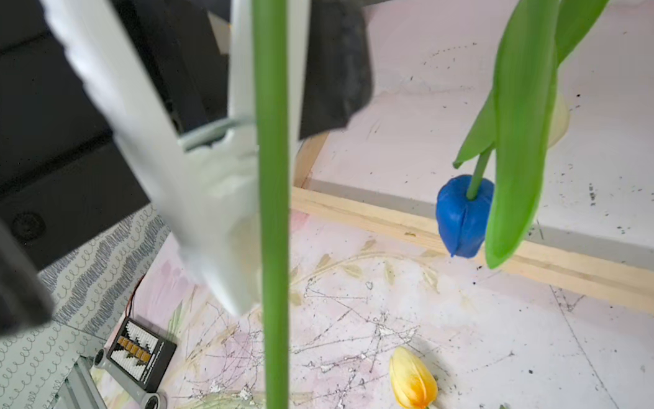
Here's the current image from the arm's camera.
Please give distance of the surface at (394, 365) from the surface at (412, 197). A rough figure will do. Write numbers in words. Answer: Eighteen centimetres
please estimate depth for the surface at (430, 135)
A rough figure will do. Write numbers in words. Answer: Forty-nine centimetres
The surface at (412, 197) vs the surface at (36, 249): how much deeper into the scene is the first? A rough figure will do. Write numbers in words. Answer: Thirty-five centimetres
